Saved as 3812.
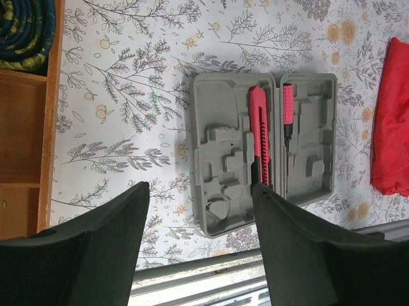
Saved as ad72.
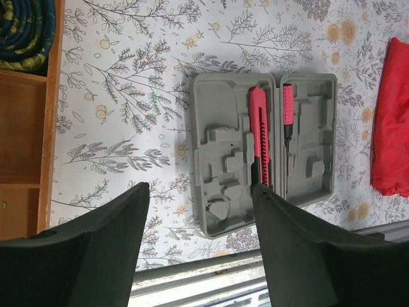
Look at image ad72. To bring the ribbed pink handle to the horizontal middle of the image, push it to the left.
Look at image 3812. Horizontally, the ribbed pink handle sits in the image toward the right.
